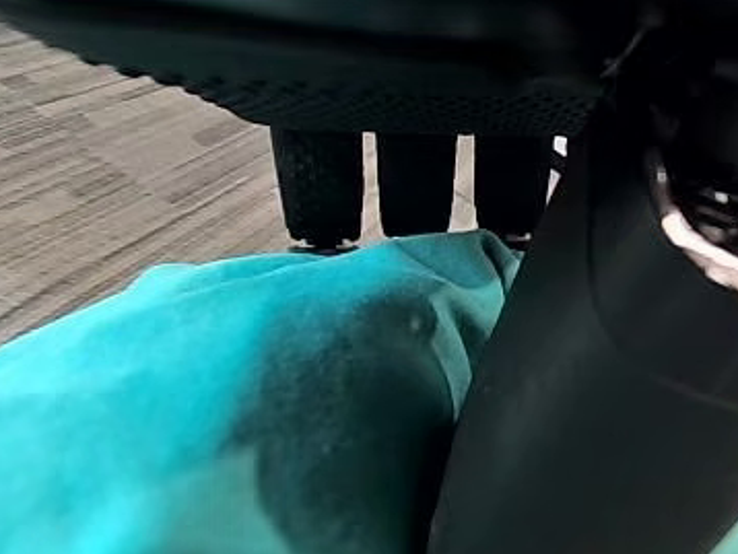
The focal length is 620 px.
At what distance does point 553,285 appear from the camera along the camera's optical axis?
2.35 inches

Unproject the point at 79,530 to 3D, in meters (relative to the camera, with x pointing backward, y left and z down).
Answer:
(-0.081, 0.033, 0.029)

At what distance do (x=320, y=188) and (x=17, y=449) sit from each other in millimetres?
63

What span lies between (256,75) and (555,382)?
45mm

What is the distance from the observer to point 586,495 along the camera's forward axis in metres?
0.06

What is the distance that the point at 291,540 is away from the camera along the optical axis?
3.18 inches

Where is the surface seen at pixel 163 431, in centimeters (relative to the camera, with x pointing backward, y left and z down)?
(-8.7, 2.6, 2.0)

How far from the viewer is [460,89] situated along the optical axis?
0.222 feet

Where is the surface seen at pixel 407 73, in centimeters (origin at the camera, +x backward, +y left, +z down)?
(-6.5, -0.4, -2.1)

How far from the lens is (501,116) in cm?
8.0

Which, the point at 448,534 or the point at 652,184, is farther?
the point at 448,534

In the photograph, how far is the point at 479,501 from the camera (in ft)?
0.23

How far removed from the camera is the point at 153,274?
111 mm

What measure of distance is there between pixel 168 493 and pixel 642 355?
5.9 centimetres

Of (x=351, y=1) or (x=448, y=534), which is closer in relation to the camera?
(x=351, y=1)

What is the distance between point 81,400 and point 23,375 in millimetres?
12

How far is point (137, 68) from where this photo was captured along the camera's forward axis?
68 millimetres

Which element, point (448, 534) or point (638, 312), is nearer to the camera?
point (638, 312)

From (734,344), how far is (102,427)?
0.08 m

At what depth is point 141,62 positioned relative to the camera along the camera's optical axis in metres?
0.07
